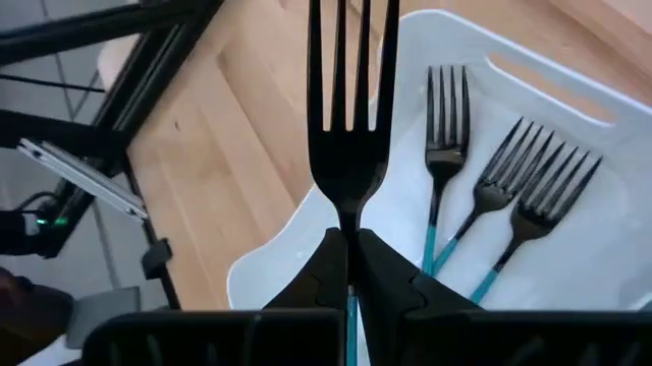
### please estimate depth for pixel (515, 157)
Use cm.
19.1cm

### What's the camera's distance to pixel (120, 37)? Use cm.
32.6cm

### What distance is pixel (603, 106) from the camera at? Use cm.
17.1cm

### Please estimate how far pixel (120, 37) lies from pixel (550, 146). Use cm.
38.1cm

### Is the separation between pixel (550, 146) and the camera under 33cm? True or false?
true

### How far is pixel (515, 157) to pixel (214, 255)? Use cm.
28.0cm

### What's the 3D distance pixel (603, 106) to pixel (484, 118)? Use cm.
5.7cm

